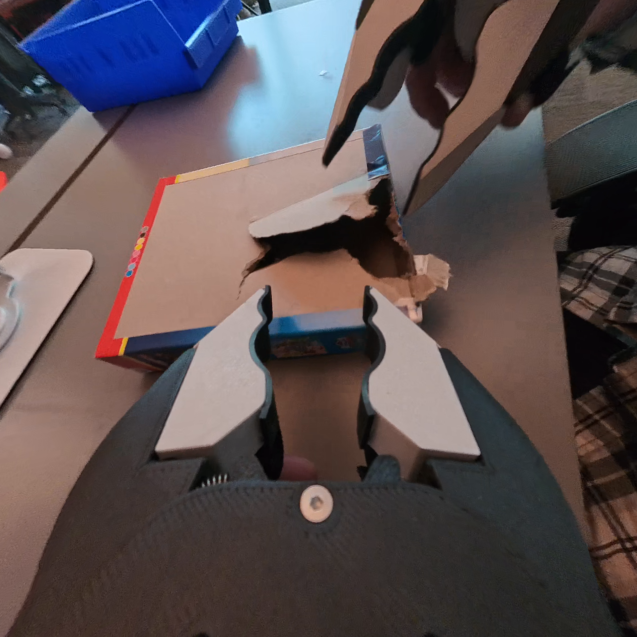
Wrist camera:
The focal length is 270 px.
**Question:** How far away from the viewer does pixel column 269, row 115 sit?
Options: 7.4 in | 44.9 in | 24.6 in | 13.5 in
**Answer:** 13.5 in

**Question:** What's the z-distance of pixel column 505, row 6 from the camera?
Options: 4.7 in | 10.0 in
**Answer:** 4.7 in

**Question:** In this photo, does pixel column 472, row 213 lie less than 3.5 in from the point the shot was taken from?
Options: No | Yes
**Answer:** No

**Question:** Less than 20 in from the camera: is that where pixel column 514, row 230 is?
Options: No | Yes
**Answer:** Yes

**Question:** Camera-to-pixel column 206, row 350 range?
Options: 5.2 in | 3.6 in
**Answer:** 3.6 in

**Question:** Estimate how far from the lens pixel column 39, row 310 is.
Options: 10.9 in | 38.1 in | 20.4 in | 71.2 in
**Answer:** 10.9 in

